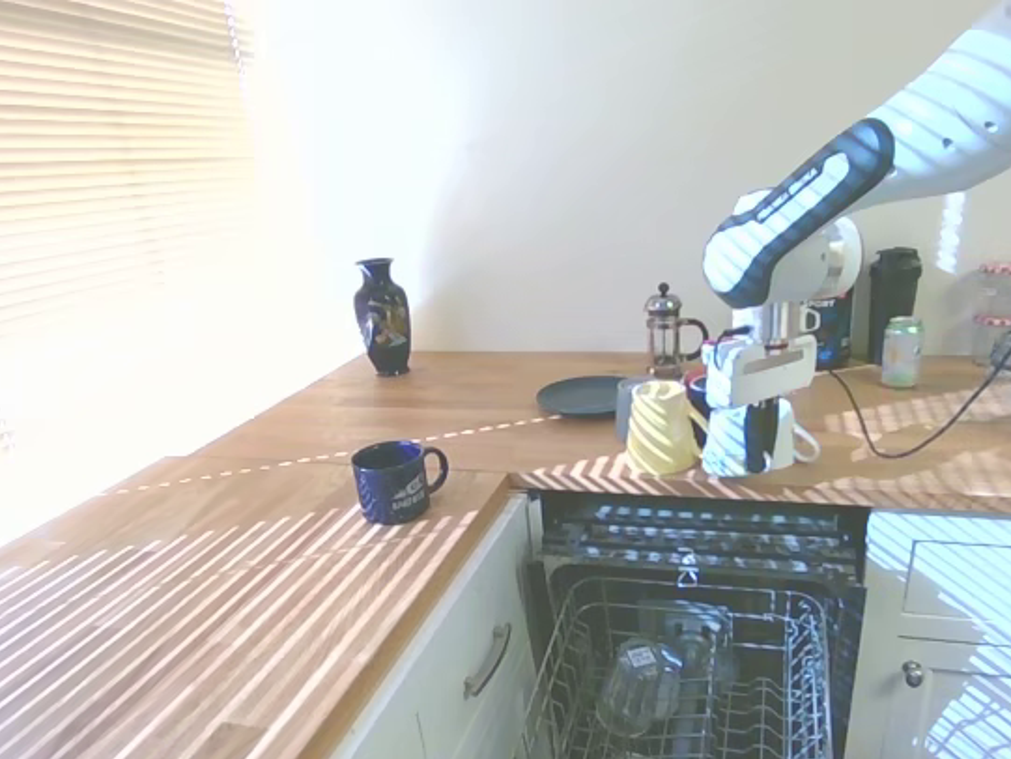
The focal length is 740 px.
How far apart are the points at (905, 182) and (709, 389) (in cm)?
33.3
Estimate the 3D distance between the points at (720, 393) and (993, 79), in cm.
42.1
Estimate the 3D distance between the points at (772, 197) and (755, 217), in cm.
2.7
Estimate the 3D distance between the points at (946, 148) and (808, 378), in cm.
42.7
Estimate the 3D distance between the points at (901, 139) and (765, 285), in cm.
19.4
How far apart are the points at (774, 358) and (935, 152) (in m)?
0.364
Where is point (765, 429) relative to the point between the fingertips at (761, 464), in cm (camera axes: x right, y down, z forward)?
-0.3, -4.7, -2.7
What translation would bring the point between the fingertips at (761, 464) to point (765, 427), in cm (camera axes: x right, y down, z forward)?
-0.3, -4.9, -2.8
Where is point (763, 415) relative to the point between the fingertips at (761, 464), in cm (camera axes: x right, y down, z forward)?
-0.7, -6.4, -3.5
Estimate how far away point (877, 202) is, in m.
0.660
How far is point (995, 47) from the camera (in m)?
0.543
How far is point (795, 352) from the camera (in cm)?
97.5
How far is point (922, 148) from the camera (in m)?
0.611
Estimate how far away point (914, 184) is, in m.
0.633
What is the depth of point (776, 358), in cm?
94.9
